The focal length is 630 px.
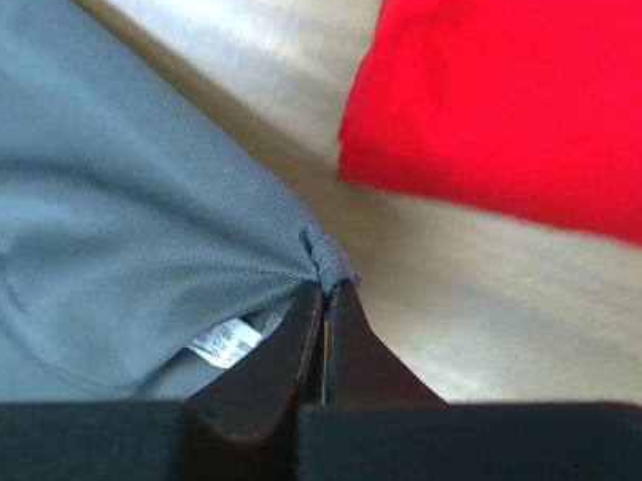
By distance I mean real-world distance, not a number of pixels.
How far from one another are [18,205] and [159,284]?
0.206 feet

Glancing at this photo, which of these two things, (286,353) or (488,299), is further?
(488,299)

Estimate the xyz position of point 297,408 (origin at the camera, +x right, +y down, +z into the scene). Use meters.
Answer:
(-0.003, 0.021, 0.078)

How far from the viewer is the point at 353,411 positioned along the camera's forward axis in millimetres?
34

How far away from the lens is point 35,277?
21.3 centimetres

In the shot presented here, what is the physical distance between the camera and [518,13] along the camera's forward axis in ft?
0.541

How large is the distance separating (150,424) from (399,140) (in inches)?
6.03

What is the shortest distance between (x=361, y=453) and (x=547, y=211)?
16.1 centimetres

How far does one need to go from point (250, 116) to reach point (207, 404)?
14.9 cm

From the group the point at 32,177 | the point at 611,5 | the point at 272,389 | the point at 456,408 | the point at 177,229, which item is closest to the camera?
the point at 456,408

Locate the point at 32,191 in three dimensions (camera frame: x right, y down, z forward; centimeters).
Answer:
(-9.5, -1.6, 21.0)

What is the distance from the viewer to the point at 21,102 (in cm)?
21.3

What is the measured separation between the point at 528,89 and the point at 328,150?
7.2 centimetres

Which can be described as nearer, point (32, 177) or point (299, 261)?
point (299, 261)

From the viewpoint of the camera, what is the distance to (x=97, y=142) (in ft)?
0.657

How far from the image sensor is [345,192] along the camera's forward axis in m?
0.215

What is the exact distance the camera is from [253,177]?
0.177m

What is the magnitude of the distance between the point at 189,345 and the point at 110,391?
42 mm

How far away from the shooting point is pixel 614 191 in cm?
16.9

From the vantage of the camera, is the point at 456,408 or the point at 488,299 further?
the point at 488,299

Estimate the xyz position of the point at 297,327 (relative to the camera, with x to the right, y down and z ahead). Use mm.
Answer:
(-4, 16, 113)

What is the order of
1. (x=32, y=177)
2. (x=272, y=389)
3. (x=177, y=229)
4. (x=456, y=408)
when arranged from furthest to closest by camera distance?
(x=32, y=177), (x=177, y=229), (x=272, y=389), (x=456, y=408)

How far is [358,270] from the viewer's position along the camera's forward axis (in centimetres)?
21.9
